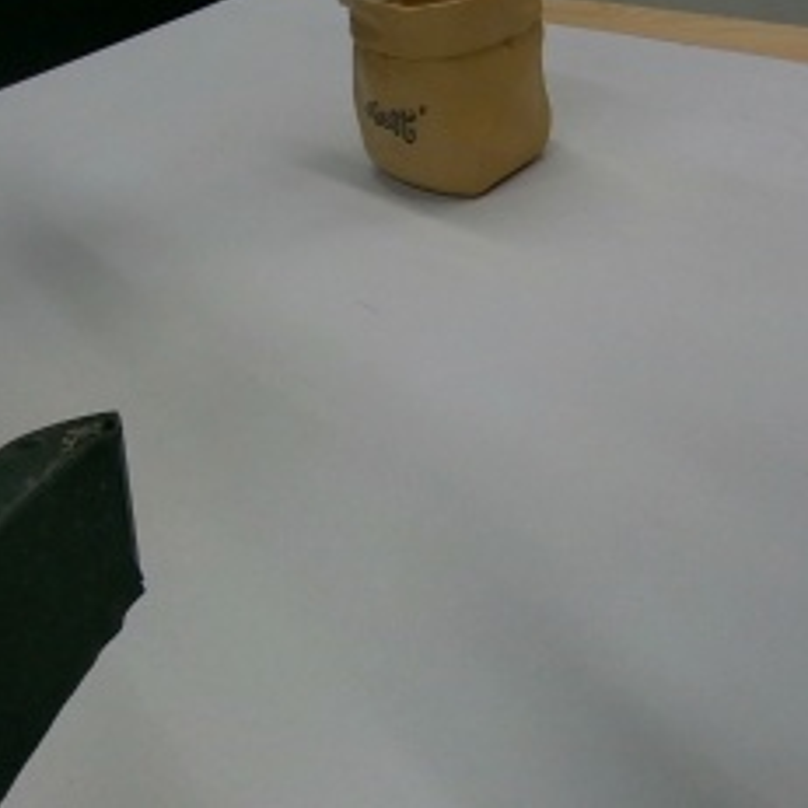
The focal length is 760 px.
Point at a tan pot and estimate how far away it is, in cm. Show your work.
Location: (445, 82)
Endpoints: (354, 86), (543, 76)
Size in the image = √((543 - 354)² + (86 - 76)²) = 189 px
Actual size ≈ 7.6 cm
Depth = focal length × actual size / size in the image = 760 × 7.6 / 189 = 30.6 cm
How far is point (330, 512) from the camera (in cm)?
20.3
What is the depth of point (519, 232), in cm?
29.0
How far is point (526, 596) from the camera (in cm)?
17.4
